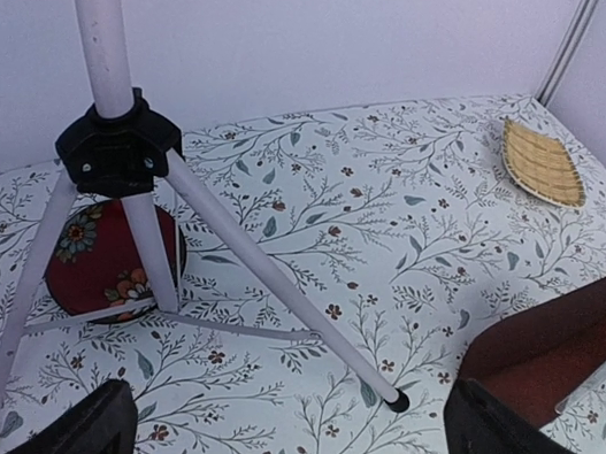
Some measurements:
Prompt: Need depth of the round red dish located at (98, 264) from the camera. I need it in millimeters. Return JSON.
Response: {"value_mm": 381}

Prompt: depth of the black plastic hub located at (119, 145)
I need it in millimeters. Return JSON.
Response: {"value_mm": 164}

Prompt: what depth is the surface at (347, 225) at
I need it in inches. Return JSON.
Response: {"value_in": 18.7}

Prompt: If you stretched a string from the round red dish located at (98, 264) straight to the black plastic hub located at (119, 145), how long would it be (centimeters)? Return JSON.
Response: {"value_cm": 26.8}

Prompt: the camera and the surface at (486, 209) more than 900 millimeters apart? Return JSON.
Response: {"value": false}

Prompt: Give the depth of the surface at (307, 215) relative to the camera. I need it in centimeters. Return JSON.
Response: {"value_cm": 47.5}

